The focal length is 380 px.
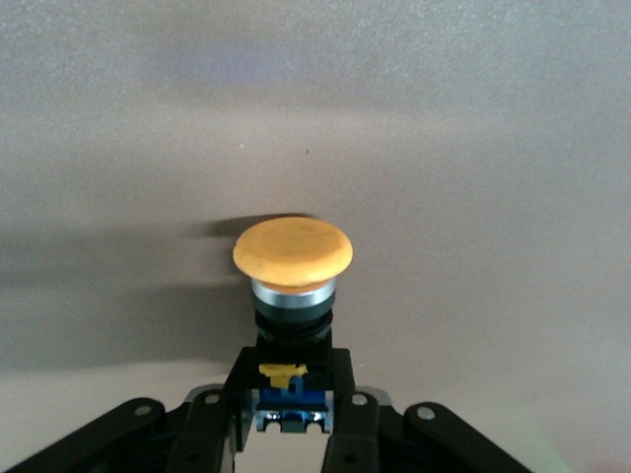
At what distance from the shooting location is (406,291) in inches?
6.69

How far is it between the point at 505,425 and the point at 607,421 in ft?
0.274

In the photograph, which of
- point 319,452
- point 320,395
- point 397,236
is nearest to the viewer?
point 320,395

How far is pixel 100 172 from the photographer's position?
4.79 inches

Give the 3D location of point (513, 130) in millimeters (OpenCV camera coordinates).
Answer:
(72, -41, 140)

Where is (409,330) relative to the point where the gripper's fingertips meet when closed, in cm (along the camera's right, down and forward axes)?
(5.4, -1.9, 1.8)

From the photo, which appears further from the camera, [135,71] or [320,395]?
[320,395]

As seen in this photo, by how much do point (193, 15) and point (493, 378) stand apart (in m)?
0.222

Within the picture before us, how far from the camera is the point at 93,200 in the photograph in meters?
0.126

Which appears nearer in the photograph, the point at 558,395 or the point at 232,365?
the point at 232,365

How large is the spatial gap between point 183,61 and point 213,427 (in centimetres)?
10.2

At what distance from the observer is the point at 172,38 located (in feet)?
0.351

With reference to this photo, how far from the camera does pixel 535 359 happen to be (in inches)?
8.35

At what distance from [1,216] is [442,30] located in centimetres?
15.3

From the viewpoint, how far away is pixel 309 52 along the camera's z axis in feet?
0.378

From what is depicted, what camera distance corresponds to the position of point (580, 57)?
5.13 inches

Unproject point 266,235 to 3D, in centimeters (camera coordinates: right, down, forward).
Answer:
(-1.7, -0.2, 12.7)

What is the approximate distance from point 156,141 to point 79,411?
13.3 centimetres

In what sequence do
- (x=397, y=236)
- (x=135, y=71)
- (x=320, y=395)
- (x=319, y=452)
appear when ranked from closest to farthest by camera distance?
(x=135, y=71), (x=320, y=395), (x=397, y=236), (x=319, y=452)

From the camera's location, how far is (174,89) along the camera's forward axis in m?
0.113

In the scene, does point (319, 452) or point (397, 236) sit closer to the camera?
point (397, 236)

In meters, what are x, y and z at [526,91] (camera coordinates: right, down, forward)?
(0.073, -0.053, 0.133)

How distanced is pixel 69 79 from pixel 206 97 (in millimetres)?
38

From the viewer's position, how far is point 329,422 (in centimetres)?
13.4

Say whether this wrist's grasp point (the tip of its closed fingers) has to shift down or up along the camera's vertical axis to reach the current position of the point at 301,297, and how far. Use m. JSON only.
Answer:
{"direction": "up", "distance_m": 0.045}

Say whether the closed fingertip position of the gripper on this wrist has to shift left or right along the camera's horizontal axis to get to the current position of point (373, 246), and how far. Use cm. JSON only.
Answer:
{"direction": "right", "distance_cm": 3.2}

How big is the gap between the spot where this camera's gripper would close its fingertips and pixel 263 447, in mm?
72
